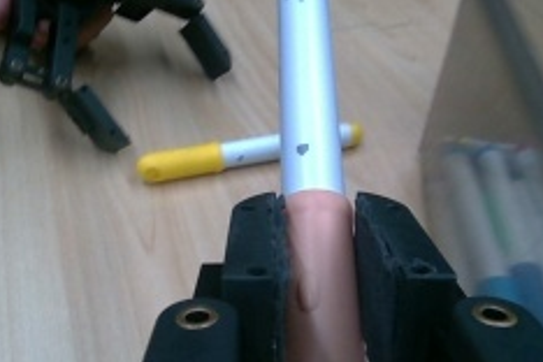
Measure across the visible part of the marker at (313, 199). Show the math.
Real size ≈ 1.3 cm
Edge pixels: (286, 200), (347, 198)
Size in pixels = √((347 - 286)² + (200 - 198)²) = 61 px
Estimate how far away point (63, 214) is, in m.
0.264
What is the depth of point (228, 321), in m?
0.068
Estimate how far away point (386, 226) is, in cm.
8.9
